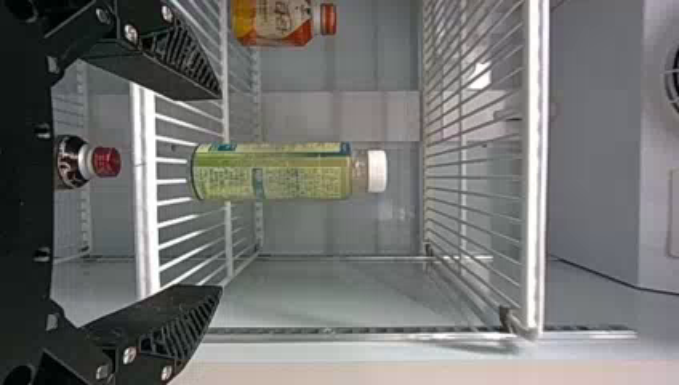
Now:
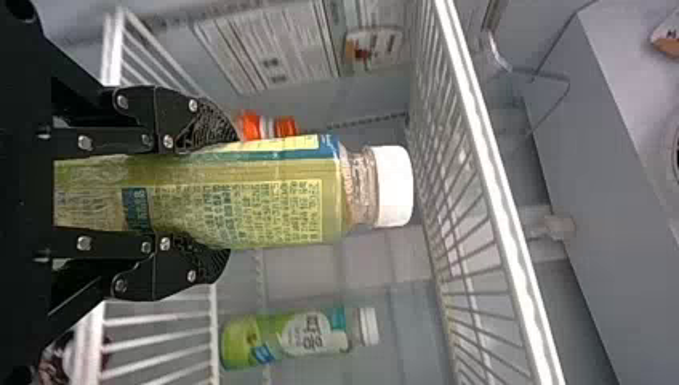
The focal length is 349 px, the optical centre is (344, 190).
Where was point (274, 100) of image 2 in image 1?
out of view
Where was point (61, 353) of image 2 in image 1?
[74, 156]
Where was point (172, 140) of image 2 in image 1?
moved
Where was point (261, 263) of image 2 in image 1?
[259, 103]
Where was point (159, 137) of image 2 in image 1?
moved
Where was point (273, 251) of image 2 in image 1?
[271, 92]
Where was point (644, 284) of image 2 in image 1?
[597, 164]
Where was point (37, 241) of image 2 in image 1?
on the gripper
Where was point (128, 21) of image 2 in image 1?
out of view
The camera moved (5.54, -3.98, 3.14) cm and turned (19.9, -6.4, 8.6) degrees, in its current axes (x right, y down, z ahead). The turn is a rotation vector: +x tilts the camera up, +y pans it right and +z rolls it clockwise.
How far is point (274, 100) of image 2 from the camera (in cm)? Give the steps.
Same point in image 1: out of view, so can't triangulate
Estimated depth ≈ 51.0 cm
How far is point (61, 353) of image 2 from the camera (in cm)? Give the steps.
Same point in image 1: (74, 156)
Lens distortion: small
Without the rotation = (74, 156) rotated by (-19.9, 6.4, -8.6) degrees = (128, 314)
Disparity in x = 128 - 61 = 67 px
Pixels from centre = 128 - 344 = -216 px
Depth = (focal length * move right - pixels from centre * move ahead) / disparity = (349 * 5.54 - (-216) * 3.14) / 67 = (1933.46 - (-678.24)) / 67 = 2611.7 / 67 = 39.0 cm
